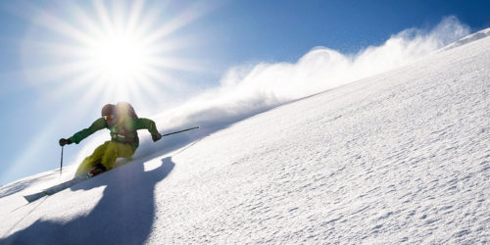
- The skier located at (119,137) from the green jacket located at (119,130), distance, in m?
- 0.10 meters.
- Find the distance between the yellow ski pants and the camera. Report lengths in m.
- 4.05 meters.
- Let me know the depth of the skier. Report lengths in m.
- 4.40 meters.
- Could you tell me how far apart the yellow ski pants located at (105,156) and the point at (133,123) really are, in m?
- 0.66 meters.
